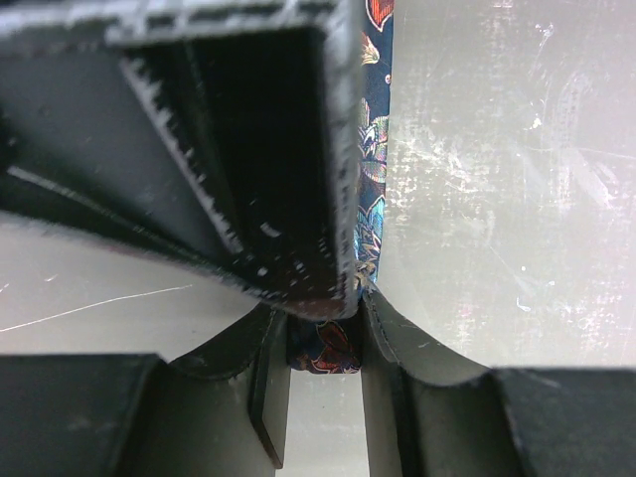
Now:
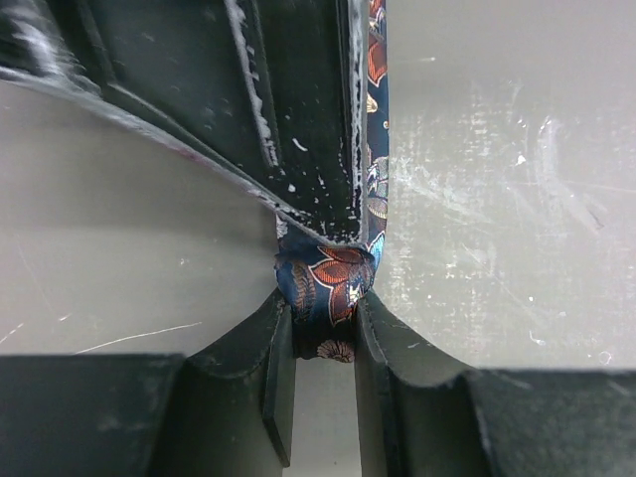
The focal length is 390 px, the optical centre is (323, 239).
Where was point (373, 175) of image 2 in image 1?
[370, 137]
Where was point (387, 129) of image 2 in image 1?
[388, 84]
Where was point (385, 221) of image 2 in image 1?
[383, 185]
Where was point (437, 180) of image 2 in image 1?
[443, 143]
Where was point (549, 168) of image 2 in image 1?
[565, 133]
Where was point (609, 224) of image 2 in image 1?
[617, 195]
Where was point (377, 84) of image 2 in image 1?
[380, 28]
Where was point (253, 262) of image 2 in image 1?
hidden
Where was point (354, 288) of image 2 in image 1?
moved
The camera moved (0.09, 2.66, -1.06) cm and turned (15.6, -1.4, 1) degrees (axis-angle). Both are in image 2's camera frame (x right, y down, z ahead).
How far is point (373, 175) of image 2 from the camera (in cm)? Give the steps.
Same point in image 1: (370, 137)
Lens distortion: small
With the camera's turn undone = (370, 137) rotated by (-15.6, 1.4, -1) degrees = (377, 244)
Parallax in y = 244 - 175 = 69 px
Pixels from centre = 244 - 239 = 5 px
Depth = (focal length * move down - pixels from centre * move ahead) / parallax = (390 * 2.66 - 5 * (-1.06)) / 69 = (1037.4 - (-5.3)) / 69 = 1042.7 / 69 = 15.1 cm
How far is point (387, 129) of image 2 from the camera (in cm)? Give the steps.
Same point in image 1: (388, 84)
Lens distortion: small
With the camera's turn undone = (388, 84) rotated by (-15.6, 1.4, -1) degrees = (392, 196)
Parallax in y = 196 - 129 = 67 px
Pixels from centre = 196 - 239 = -43 px
Depth = (focal length * move down - pixels from centre * move ahead) / parallax = (390 * 2.66 - (-43) * (-1.06)) / 67 = (1037.4 - 45.58) / 67 = 991.82 / 67 = 14.8 cm
